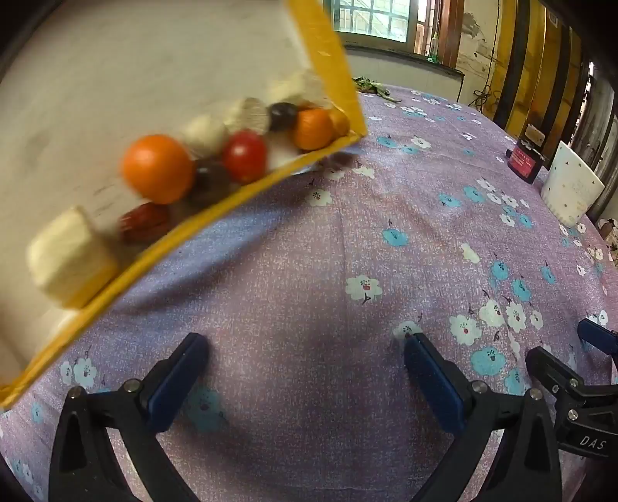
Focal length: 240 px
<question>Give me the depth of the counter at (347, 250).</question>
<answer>About 14.6 centimeters</answer>
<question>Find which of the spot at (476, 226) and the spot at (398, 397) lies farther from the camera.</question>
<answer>The spot at (476, 226)</answer>
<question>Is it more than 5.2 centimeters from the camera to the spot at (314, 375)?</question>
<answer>Yes</answer>
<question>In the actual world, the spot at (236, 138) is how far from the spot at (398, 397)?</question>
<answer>About 16.5 centimeters</answer>
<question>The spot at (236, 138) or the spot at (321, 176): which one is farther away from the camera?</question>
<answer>The spot at (321, 176)</answer>
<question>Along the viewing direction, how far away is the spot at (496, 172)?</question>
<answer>About 23.2 centimeters</answer>
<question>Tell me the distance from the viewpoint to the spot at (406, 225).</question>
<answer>About 15.8 centimeters</answer>
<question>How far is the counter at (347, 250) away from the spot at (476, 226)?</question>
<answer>About 12.2 centimeters</answer>
